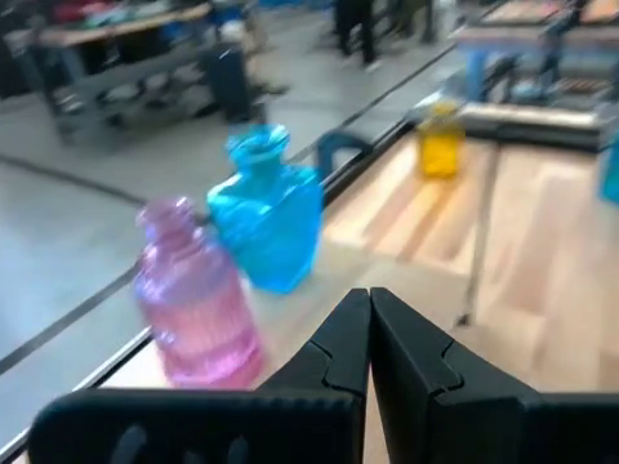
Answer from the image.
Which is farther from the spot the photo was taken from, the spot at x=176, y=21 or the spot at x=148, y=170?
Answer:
The spot at x=176, y=21
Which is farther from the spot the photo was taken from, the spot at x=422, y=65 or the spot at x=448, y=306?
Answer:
The spot at x=422, y=65
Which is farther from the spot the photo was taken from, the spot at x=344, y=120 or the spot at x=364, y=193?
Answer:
The spot at x=344, y=120
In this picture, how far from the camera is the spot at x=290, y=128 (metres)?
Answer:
About 3.33m
